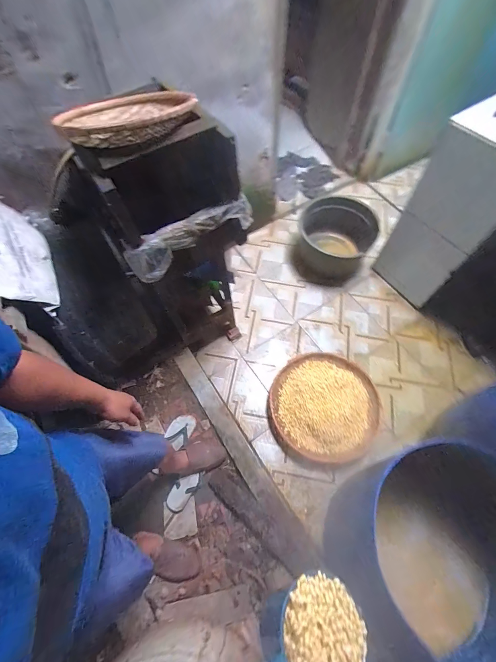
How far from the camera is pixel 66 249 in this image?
98.5 cm

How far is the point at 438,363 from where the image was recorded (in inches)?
64.23

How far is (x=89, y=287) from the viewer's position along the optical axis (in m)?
1.015

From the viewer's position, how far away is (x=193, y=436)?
128.6cm

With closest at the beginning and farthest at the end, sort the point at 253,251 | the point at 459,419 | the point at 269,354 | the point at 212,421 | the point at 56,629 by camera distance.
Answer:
the point at 56,629, the point at 459,419, the point at 212,421, the point at 269,354, the point at 253,251

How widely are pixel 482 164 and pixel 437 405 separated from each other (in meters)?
1.192

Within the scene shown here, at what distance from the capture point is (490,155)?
3.651 feet

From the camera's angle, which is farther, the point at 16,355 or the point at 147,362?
the point at 147,362

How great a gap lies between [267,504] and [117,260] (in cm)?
112.6

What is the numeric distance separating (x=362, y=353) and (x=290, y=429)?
0.614 metres

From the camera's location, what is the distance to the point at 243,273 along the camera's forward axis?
6.062 ft

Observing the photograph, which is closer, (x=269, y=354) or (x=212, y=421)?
(x=212, y=421)

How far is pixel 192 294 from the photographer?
1266 mm

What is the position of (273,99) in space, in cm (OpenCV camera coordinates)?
(11.5, -102.3, 124.6)

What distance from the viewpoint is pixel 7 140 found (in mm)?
906

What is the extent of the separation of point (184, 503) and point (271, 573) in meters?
0.414

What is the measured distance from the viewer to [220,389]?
1.506 m

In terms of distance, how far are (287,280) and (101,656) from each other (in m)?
1.869

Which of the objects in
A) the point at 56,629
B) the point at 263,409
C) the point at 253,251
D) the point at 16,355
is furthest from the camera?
the point at 253,251

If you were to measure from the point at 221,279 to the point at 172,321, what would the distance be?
12.53 inches

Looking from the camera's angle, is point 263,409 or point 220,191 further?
point 263,409

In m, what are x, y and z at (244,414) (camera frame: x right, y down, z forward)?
(-0.020, 0.431, 1.447)

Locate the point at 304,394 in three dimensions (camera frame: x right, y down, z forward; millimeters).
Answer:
(291, 326, 1442)
